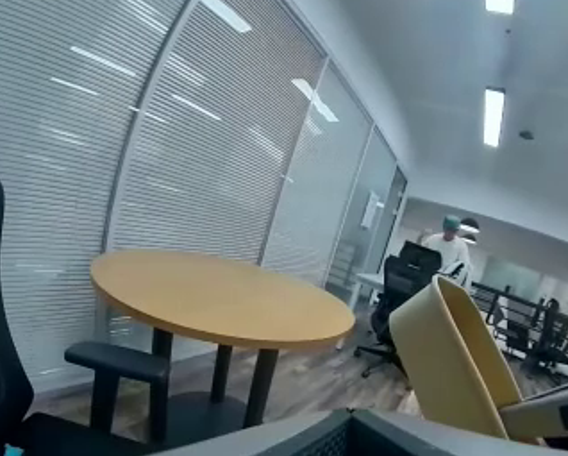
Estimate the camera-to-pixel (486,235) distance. 4.13 metres.
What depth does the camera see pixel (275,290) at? 1.17 metres.
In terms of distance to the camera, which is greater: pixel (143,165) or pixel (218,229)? Pixel (218,229).
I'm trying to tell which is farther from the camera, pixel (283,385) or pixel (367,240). Pixel (367,240).
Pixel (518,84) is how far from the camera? 2.21 metres.
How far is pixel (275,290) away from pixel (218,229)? 0.91 metres.
